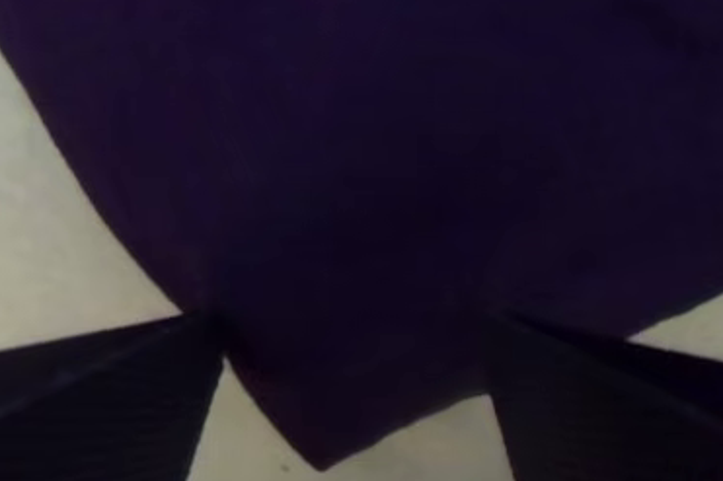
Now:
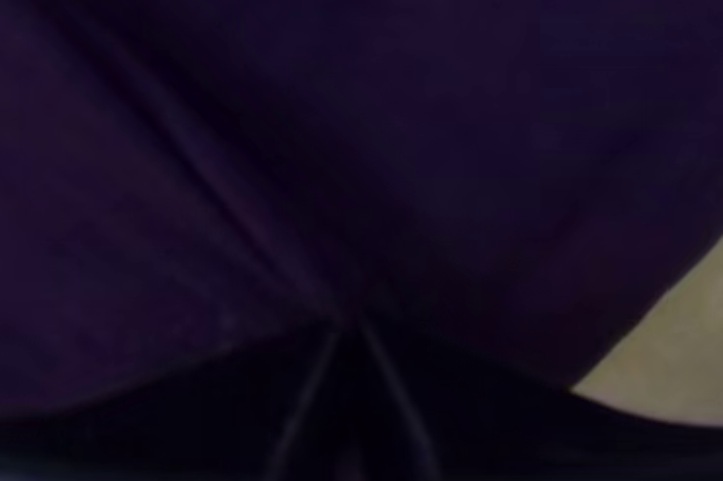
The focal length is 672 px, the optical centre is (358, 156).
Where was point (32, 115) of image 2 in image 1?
out of view
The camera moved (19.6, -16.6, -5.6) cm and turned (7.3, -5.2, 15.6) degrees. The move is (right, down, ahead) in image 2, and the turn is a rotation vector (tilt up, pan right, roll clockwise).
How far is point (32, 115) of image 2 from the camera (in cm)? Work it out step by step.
Same point in image 1: out of view, so can't triangulate
Estimated depth ~ 13.5 cm
